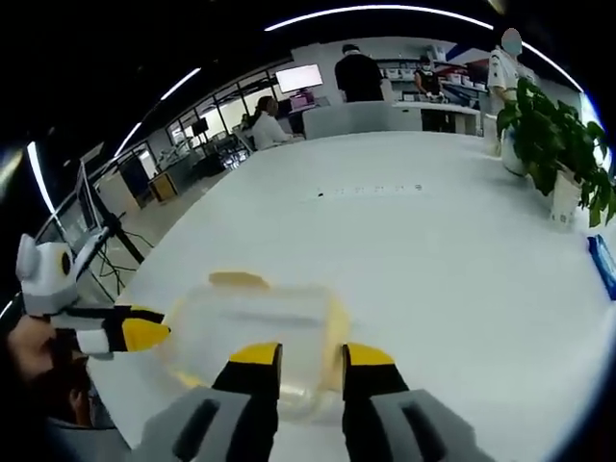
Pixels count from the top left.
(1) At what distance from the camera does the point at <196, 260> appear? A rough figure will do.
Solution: Somewhere near 35cm.
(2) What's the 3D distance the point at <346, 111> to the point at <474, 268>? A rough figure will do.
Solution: Around 89cm.
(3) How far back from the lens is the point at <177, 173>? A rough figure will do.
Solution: 369cm from the camera.
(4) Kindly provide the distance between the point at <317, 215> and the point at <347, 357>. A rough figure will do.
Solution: 28cm
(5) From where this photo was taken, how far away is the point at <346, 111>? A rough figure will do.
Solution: The camera is 79cm from the point at <346, 111>.
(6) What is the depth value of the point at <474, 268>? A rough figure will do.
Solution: I'd say 18cm.
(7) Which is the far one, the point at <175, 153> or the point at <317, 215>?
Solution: The point at <175, 153> lies farther out.
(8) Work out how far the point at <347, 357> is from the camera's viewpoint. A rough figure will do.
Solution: Estimated at 9cm.
